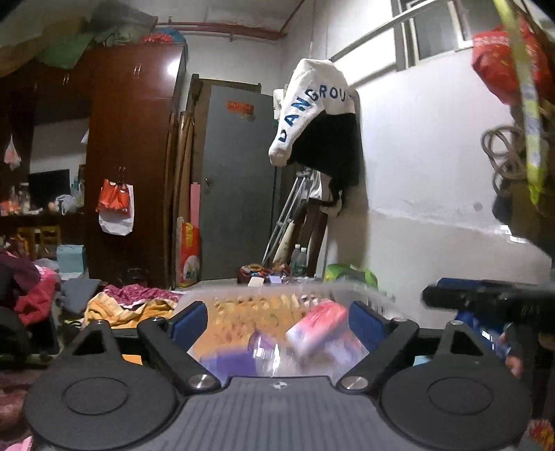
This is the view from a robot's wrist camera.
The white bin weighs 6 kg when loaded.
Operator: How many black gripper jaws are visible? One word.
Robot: Two
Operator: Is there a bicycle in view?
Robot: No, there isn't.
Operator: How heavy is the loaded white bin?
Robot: The loaded white bin weighs 6 kg.
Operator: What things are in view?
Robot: White bin, grey door, hanging white and black garment, bags, clothes, gripper jaws
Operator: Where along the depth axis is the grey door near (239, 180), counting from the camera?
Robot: Close to 8.3 feet.
